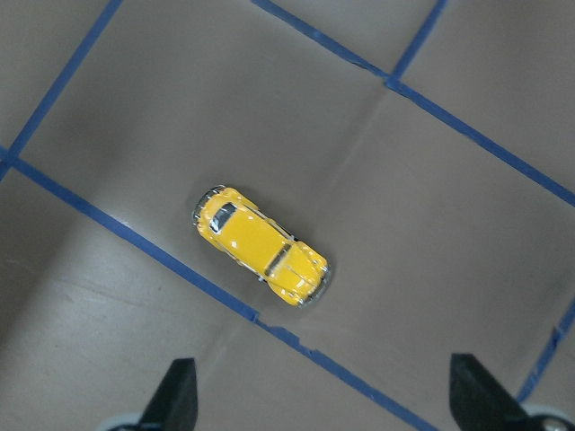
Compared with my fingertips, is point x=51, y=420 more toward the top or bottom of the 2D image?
bottom
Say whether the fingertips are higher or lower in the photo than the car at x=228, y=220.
lower
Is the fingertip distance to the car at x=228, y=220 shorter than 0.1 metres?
no
